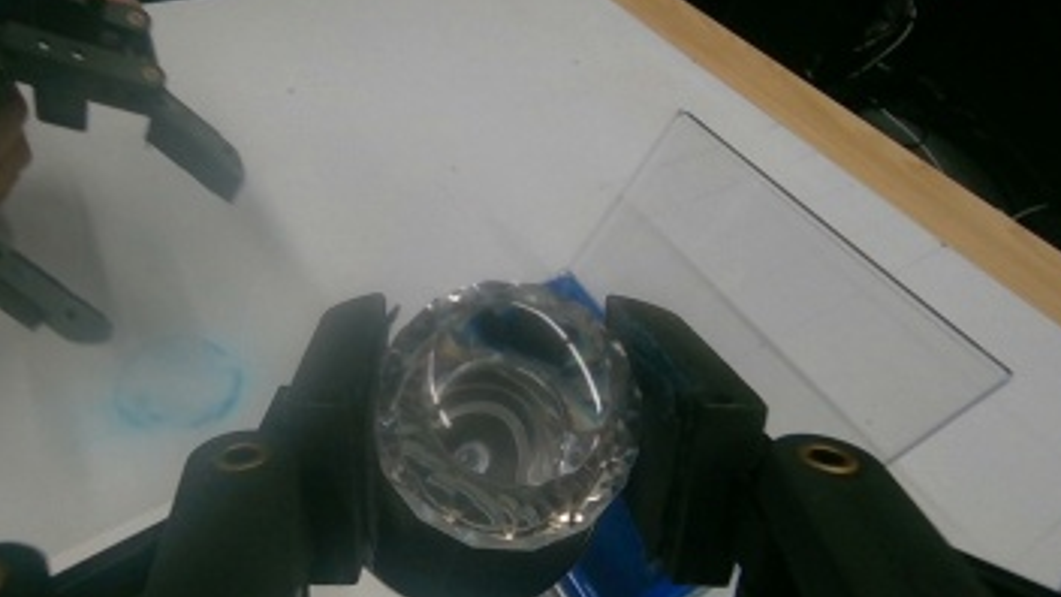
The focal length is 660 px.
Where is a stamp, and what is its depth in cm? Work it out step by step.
Pixel: (504, 423)
Edge pixels: (507, 284), (507, 550)
Apparent size = 550 - 284 = 266 px
True size: about 3.5 cm
Depth = focal length * true size / apparent size = 660 * 3.5 / 266 = 8.7 cm
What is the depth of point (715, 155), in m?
0.241
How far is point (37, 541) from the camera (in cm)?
21.6
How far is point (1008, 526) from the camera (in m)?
0.256
